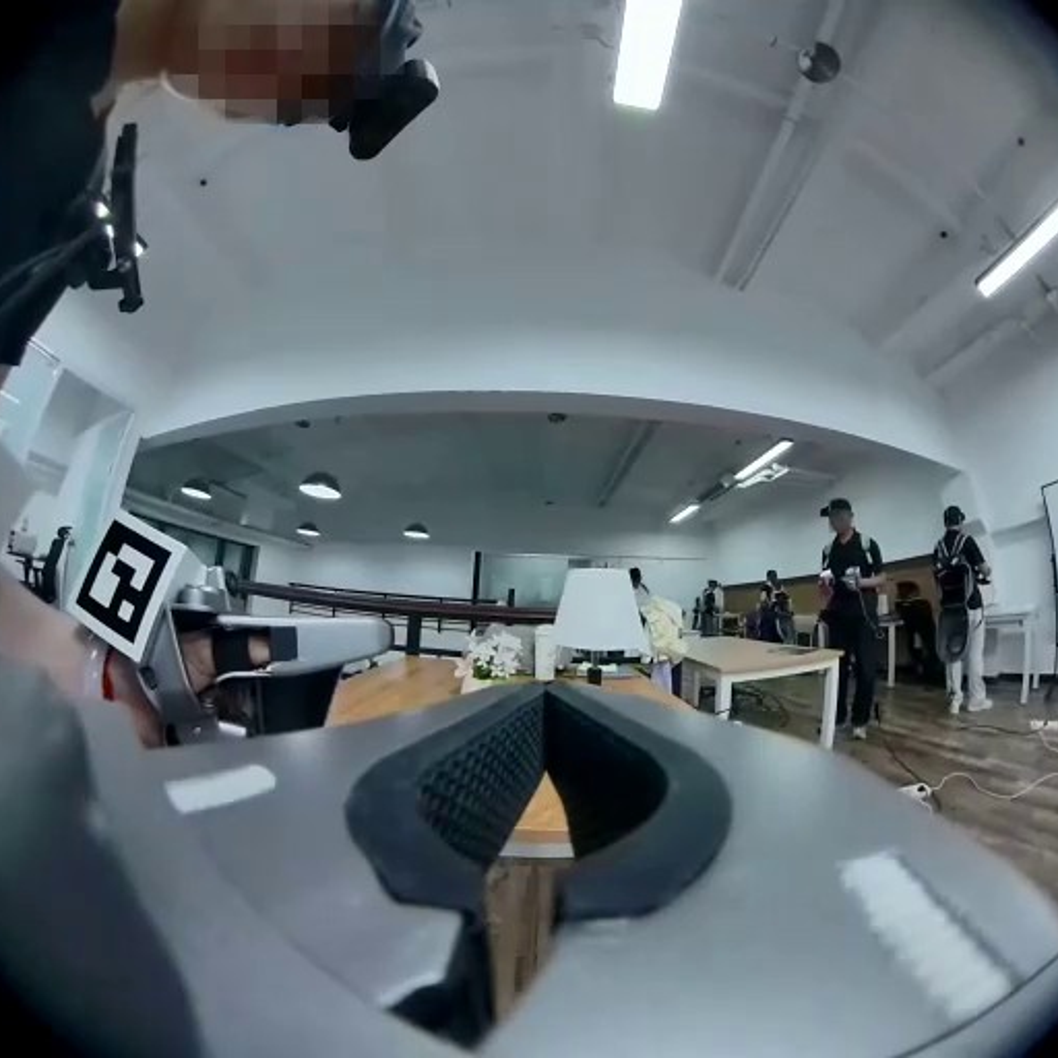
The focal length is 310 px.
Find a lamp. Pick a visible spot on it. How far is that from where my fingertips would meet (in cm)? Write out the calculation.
Where the fingertips would meet: pixel (531, 676), depth ≈ 10.7 cm
Lamp: pixel (596, 612), depth ≈ 61.3 cm
Ahead = object depth - fingertip depth = 61.3 - 10.7 = 50.6 cm
Right of the fingertips ≈ 9.8 cm
Down from the fingertips ≈ 11.6 cm
Total distance = √(ahead² + right² + down²) = √(50.6² + 9.8² + 11.6²) = 52.8 cm
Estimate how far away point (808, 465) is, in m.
3.660
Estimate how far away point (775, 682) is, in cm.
294.3
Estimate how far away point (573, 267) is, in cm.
178.6
